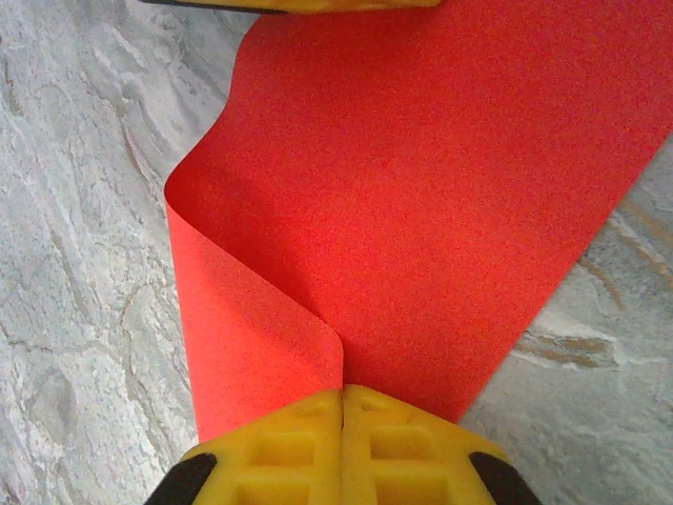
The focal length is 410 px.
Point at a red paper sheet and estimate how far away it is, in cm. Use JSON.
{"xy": [405, 173], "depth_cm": 8.8}
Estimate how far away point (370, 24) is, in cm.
9.2
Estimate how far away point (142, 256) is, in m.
0.138
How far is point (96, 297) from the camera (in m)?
0.151
